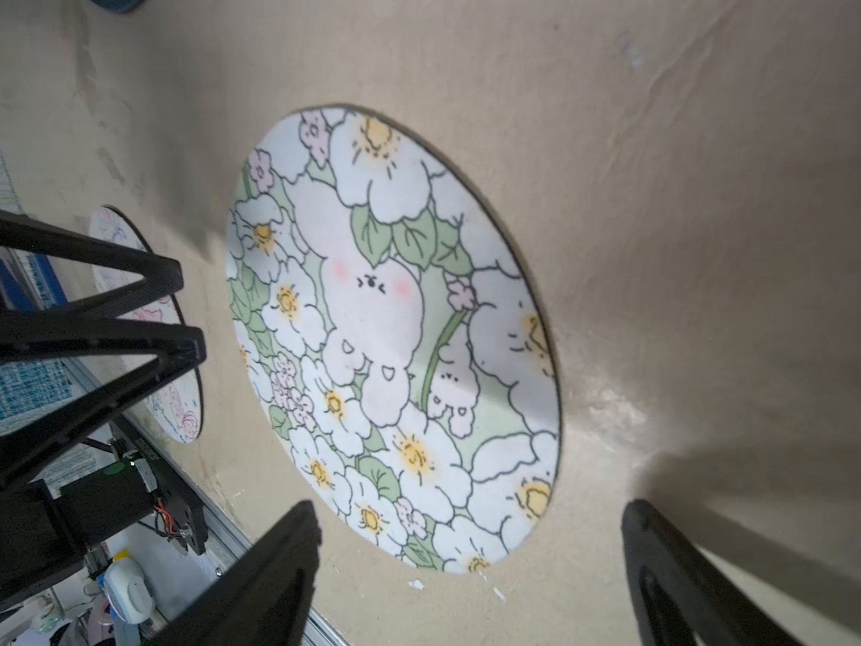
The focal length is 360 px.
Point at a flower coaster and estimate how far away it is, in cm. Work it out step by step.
Position in the image: (392, 335)
Edge pixels: (290, 113), (496, 562)
Size in pixels = √((496 − 290)² + (562 − 113)²) = 494 px
True size ≈ 17.4 cm
Depth = focal length × true size / size in pixels = 360 × 17.4 / 494 = 12.7 cm
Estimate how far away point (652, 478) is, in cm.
9.6
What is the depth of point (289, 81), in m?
0.13
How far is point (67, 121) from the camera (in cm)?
25.4
